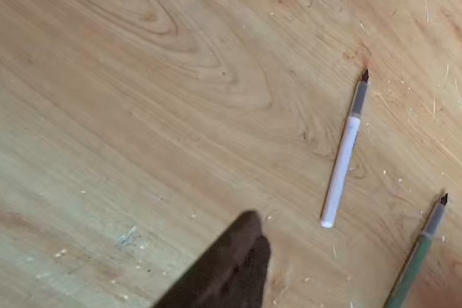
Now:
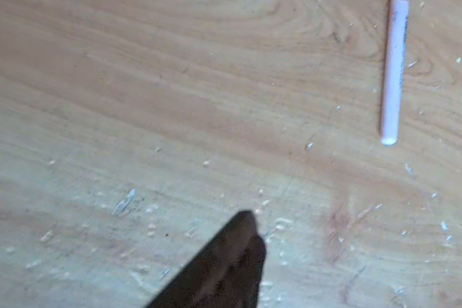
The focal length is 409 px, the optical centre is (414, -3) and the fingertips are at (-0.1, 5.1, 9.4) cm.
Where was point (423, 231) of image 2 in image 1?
out of view
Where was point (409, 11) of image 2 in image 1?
[359, 127]
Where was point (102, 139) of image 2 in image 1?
[124, 180]
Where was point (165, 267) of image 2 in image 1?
[140, 299]
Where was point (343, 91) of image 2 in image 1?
[301, 179]
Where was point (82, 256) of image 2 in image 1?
[80, 276]
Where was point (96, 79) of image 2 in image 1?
[132, 132]
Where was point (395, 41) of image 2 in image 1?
[346, 147]
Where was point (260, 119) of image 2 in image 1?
[239, 189]
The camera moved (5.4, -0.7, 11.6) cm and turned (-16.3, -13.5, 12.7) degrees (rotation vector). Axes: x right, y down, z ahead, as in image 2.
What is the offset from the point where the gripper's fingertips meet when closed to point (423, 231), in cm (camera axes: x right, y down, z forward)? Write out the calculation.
Match in image 1: out of view, so can't triangulate
Estimated depth ≈ 24.5 cm
Right of the camera ≈ 0.5 cm
Down from the camera ≈ 13.2 cm
From the fingertips = (right, down, depth) − fingertips = (0.5, 13.2, 24.5) − (-0.1, 5.1, 9.4) = (0.6, 8.1, 15.1) cm
Would closing now pinch that exact spot? no
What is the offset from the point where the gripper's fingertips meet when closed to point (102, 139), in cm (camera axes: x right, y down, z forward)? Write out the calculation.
Match in image 1: (124, 180)
Lens distortion: small
With the camera's turn undone = (124, 180) rotated by (16.3, 13.5, -12.7) degrees = (293, 79)
Shift in x = 293 − 102 = 191 px
Pixels from centre = 293 − 414 = -121 px
Depth = (focal length × move right − pixels from centre × move ahead) / shift = (409 × 5.4 − (-121) × 11.6) / 191 = (2208.6 − (-1403.6)) / 191 = 3612.2 / 191 = 18.9 cm
Right of the camera ≈ -14.5 cm
Down from the camera ≈ 6.2 cm
From the fingertips = (right, down, depth) − fingertips = (-14.5, 6.2, 18.9) − (-0.1, 5.1, 9.4) = (-14.4, 1.1, 9.5) cm
Would closing now pinch that exact spot? no
